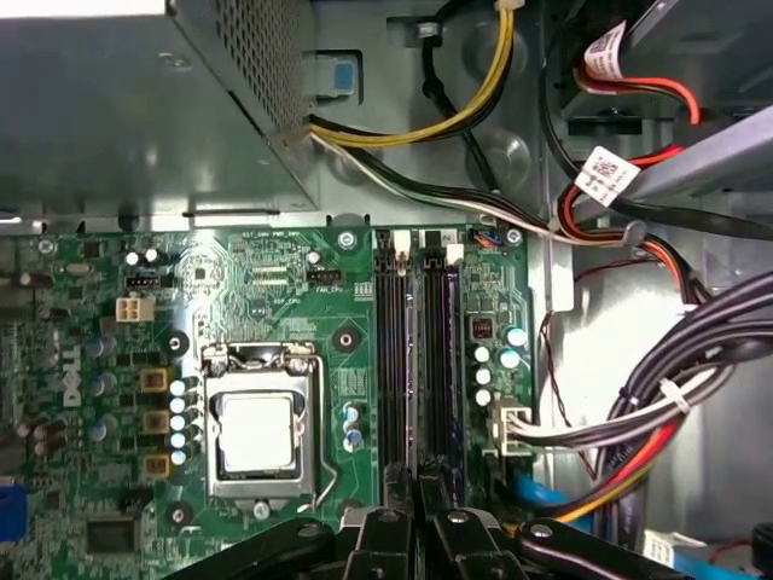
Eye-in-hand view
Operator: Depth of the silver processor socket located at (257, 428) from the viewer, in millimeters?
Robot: 203 millimeters
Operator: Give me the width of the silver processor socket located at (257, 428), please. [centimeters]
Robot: 5 centimeters
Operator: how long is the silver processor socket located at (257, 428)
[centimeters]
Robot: 7 centimeters
